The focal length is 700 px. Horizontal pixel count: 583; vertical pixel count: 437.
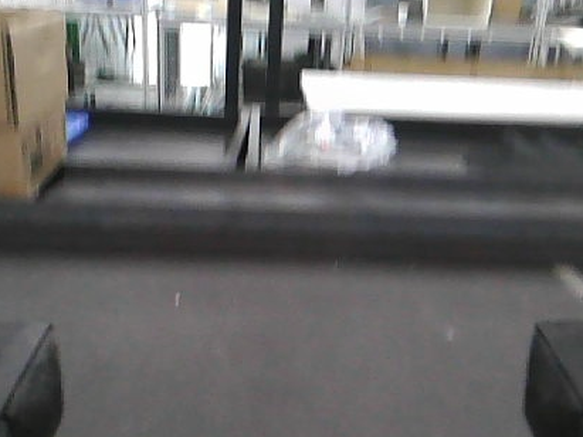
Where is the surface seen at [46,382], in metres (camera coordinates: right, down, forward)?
(-0.035, 0.023, 0.103)

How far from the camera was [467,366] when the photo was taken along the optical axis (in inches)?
28.31

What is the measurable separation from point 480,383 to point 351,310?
0.17 m

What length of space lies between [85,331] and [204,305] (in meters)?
0.14

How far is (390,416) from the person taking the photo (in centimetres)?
64.4

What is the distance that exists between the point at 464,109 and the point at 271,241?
4.498 feet

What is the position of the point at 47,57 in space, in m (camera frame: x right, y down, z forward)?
(-0.360, -0.239, 1.028)

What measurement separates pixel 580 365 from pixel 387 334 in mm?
683

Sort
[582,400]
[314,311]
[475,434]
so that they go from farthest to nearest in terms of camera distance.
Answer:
[314,311], [475,434], [582,400]

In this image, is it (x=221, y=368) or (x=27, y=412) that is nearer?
(x=27, y=412)

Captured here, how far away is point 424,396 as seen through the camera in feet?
2.21

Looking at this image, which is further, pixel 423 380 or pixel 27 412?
pixel 423 380

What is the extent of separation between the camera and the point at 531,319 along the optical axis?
80.7 centimetres

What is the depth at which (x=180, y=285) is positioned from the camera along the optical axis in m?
0.86

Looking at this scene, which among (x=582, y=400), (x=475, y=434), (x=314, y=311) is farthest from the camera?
(x=314, y=311)

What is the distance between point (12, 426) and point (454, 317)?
757 mm

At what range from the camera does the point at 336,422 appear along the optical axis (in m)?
0.64

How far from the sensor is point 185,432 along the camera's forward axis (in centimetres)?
61.8

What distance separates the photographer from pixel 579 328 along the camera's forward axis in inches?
4.21

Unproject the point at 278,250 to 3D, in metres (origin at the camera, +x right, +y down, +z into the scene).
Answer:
(-0.016, 0.042, 0.930)

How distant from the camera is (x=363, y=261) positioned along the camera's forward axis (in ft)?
3.07

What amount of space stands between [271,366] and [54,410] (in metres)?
0.61

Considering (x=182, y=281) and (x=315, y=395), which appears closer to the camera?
(x=315, y=395)
